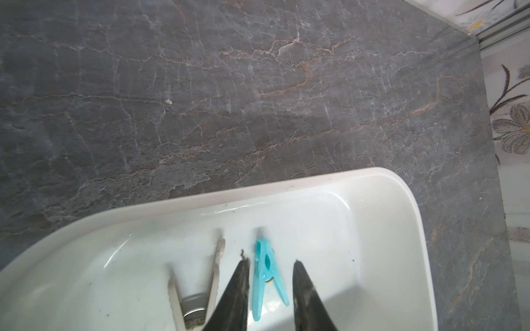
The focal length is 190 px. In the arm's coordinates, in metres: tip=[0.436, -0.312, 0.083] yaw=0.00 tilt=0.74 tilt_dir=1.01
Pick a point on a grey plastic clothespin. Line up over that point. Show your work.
Grey plastic clothespin: pixel (214, 269)
Going straight down, the gripper lands at: (237, 240)
Error right in the picture ≈ -0.017 m
Error up in the picture ≈ -0.017 m
Picture right, in the arm's axes = (cos(yaw), sin(yaw)) = (cos(0.00), sin(0.00)) = (1.000, 0.000)
Picture up, in the arm's axes = (-sin(yaw), cos(yaw)) = (0.000, 1.000)
Move = error right × picture right + error up × picture up = -0.017 × (1.000, 0.000) + (-0.017) × (0.000, 1.000) = (-0.017, -0.017) m
Goal = tip + move = (0.436, -0.312) + (-0.017, -0.017) = (0.419, -0.329) m
Length of the move = √((-0.017)² + (-0.017)²) = 0.024 m
Lined up already (within 0.02 m)? 0.024 ≥ 0.02, so no
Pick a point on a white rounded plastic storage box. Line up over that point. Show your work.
White rounded plastic storage box: pixel (412, 206)
Going straight down, the gripper lands at: (237, 240)
Error right in the picture ≈ 0.122 m
Error up in the picture ≈ 0.025 m
Picture right, in the arm's axes = (cos(yaw), sin(yaw)) = (cos(0.00), sin(0.00)) = (1.000, 0.000)
Picture up, in the arm's axes = (-sin(yaw), cos(yaw)) = (0.000, 1.000)
Move = error right × picture right + error up × picture up = 0.122 × (1.000, 0.000) + 0.025 × (0.000, 1.000) = (0.122, 0.025) m
Goal = tip + move = (0.436, -0.312) + (0.122, 0.025) = (0.558, -0.287) m
Length of the move = √(0.122² + 0.025²) = 0.125 m
Lined up already (within 0.02 m)? 0.125 ≥ 0.02, so no
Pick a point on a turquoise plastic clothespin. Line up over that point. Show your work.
Turquoise plastic clothespin: pixel (258, 281)
Going straight down, the gripper lands at: (237, 240)
Error right in the picture ≈ 0.015 m
Error up in the picture ≈ -0.029 m
Picture right, in the arm's axes = (cos(yaw), sin(yaw)) = (cos(0.00), sin(0.00)) = (1.000, 0.000)
Picture up, in the arm's axes = (-sin(yaw), cos(yaw)) = (0.000, 1.000)
Move = error right × picture right + error up × picture up = 0.015 × (1.000, 0.000) + (-0.029) × (0.000, 1.000) = (0.015, -0.029) m
Goal = tip + move = (0.436, -0.312) + (0.015, -0.029) = (0.451, -0.341) m
Length of the move = √(0.015² + (-0.029)²) = 0.033 m
Lined up already (within 0.02 m)? 0.033 ≥ 0.02, so no
